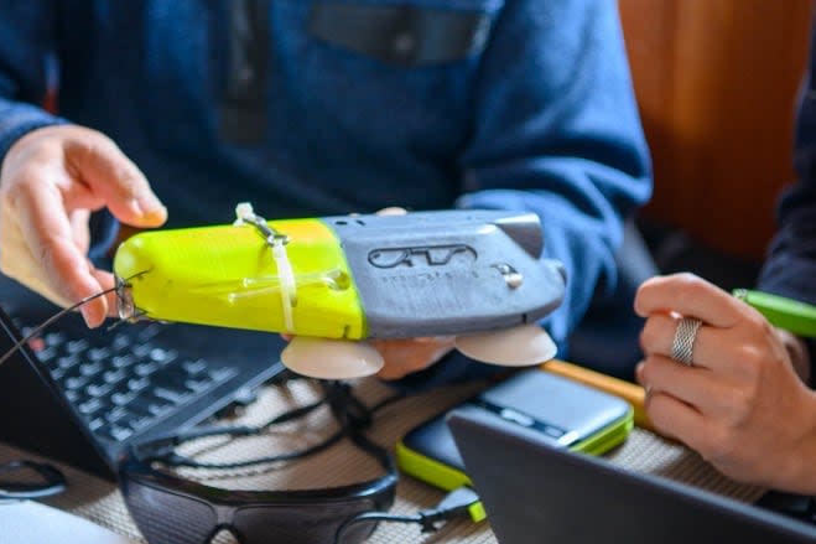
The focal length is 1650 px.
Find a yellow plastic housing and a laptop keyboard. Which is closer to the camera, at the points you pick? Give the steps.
Yellow plastic housing: pixel (243, 279), depth ≈ 79.7 cm
Laptop keyboard: pixel (126, 378), depth ≈ 98.6 cm
Depths: 79.7 < 98.6
Answer: yellow plastic housing
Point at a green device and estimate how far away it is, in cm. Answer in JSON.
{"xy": [529, 414], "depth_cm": 94.1}
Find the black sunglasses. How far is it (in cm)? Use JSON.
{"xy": [255, 512], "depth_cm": 84.3}
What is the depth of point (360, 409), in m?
0.973
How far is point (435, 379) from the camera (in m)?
0.979
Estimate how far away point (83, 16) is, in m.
1.237
